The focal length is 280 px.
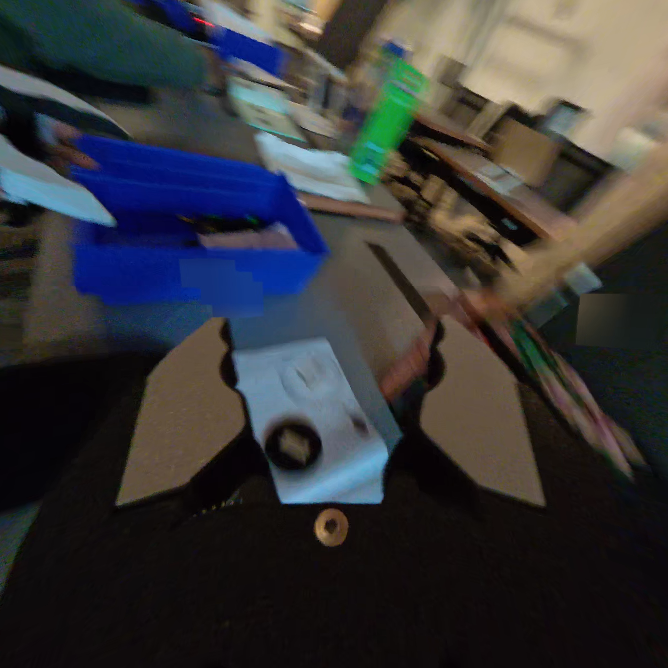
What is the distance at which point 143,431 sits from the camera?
0.229ft

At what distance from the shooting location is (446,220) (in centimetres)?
288.6

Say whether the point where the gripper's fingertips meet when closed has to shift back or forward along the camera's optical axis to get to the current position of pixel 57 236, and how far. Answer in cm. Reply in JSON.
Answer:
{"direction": "forward", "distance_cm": 23.8}

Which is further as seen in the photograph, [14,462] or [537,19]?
[537,19]

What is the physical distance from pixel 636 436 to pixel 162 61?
37.11 inches

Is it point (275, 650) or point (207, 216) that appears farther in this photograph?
point (207, 216)

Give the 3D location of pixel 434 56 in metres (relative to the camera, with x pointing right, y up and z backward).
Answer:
(1.615, 4.470, -4.509)

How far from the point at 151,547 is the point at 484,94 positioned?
20.000 ft

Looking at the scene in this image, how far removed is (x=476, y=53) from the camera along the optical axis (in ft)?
13.94

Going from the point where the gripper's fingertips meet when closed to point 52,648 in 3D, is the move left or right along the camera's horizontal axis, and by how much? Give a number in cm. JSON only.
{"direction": "left", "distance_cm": 3.9}

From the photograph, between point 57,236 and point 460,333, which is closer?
point 460,333

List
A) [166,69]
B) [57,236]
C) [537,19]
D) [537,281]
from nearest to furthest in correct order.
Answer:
1. [537,281]
2. [57,236]
3. [166,69]
4. [537,19]

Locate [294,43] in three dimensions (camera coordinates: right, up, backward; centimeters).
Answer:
(-52.6, 386.9, -373.5)

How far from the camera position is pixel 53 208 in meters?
0.19

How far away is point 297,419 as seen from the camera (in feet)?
1.11

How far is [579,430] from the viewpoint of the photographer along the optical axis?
209 mm

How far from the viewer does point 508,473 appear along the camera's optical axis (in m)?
0.06

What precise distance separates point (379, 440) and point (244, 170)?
46.6 cm

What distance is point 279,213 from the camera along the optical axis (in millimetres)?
510

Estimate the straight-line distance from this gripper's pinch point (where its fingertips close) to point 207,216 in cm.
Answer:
45.6

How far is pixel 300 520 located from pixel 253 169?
1.759 ft

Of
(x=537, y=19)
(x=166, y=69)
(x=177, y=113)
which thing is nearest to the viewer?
(x=166, y=69)

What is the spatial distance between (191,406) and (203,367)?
0.02 metres

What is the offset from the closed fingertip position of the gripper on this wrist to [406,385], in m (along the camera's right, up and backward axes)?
(0.094, -0.076, -0.214)

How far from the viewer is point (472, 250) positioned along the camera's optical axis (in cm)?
267.6

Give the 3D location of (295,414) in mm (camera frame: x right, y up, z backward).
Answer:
(-47, -98, -341)

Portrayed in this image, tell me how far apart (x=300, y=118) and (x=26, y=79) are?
0.98m
